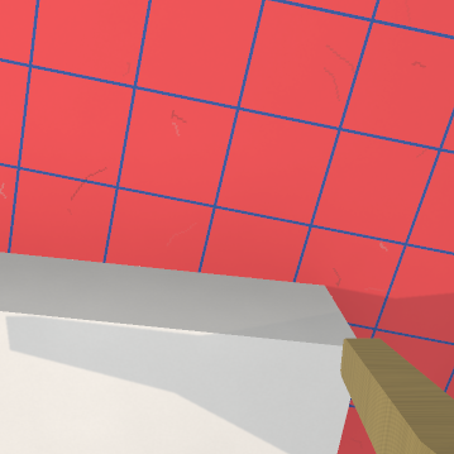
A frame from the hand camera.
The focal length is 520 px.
Ignoring sideways offset, the block seen at (116,385) is ahead of the fingertips along the tool axis by 1.6 centimetres.
Straight-line range from the fingertips to the point at (219,130): 6.7 centimetres.
The in-plane displacement between the gripper axis and the block seen at (116,385) amounts to 0.4 centimetres left and 1.8 centimetres down.
The straight-line distance between the gripper tips and the point at (163,243) is 5.0 centimetres.
